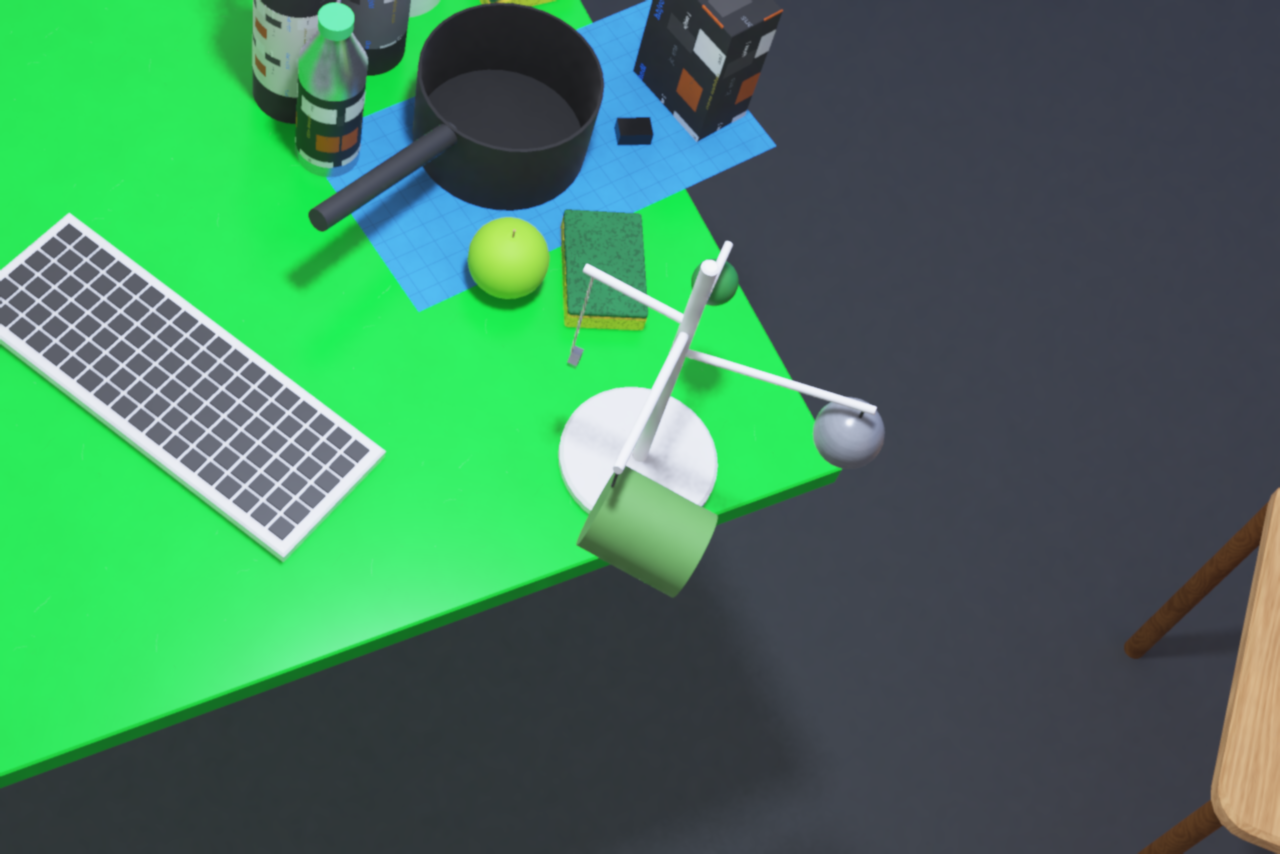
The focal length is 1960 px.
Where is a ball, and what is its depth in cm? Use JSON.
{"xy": [848, 436], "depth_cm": 152.1}
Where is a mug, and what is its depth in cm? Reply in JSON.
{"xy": [647, 531], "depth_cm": 143.3}
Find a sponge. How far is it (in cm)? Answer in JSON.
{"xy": [610, 254], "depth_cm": 178.0}
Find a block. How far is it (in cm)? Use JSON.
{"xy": [633, 131], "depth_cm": 186.5}
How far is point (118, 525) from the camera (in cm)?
159.9
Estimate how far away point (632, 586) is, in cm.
248.7
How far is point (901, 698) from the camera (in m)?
2.478
